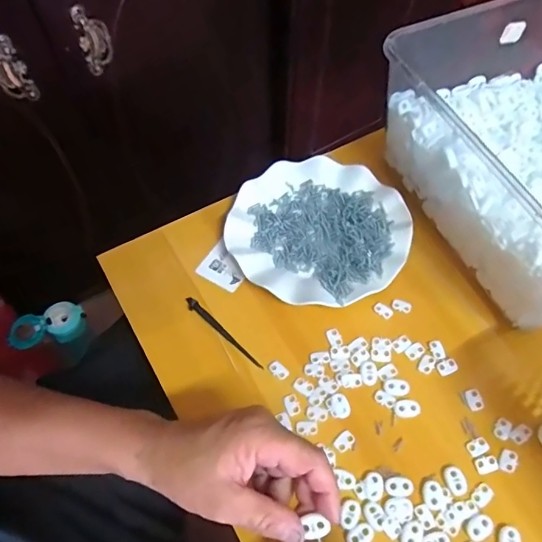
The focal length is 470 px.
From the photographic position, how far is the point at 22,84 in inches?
24.36

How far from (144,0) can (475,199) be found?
0.541 metres

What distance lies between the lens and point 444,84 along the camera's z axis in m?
0.533

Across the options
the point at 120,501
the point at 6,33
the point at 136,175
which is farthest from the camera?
the point at 136,175

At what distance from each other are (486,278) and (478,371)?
0.292 feet

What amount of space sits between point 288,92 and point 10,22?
1.614ft

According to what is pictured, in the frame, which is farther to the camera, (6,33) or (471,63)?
(6,33)

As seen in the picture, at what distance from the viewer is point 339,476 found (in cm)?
37.5

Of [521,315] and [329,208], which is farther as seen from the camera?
[329,208]

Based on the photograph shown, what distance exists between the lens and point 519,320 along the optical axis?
42.7 centimetres

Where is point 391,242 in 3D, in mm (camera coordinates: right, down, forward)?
(123, -28, 487)

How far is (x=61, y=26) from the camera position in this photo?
0.625 meters

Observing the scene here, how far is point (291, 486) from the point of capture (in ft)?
1.065

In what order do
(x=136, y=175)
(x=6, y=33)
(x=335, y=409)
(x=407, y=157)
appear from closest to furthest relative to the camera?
(x=335, y=409), (x=407, y=157), (x=6, y=33), (x=136, y=175)

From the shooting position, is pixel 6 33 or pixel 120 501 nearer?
pixel 120 501

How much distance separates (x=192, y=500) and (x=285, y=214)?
31.9cm

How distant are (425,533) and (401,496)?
0.103 ft

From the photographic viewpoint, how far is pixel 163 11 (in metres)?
0.719

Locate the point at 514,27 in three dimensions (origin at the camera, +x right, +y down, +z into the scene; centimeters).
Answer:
(25.1, -24.8, 51.6)

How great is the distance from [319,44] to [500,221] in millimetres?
581

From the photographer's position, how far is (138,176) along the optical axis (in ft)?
3.088

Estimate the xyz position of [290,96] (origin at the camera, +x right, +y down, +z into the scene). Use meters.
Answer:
(0.037, -0.331, 0.938)

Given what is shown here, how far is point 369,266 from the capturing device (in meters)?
0.469
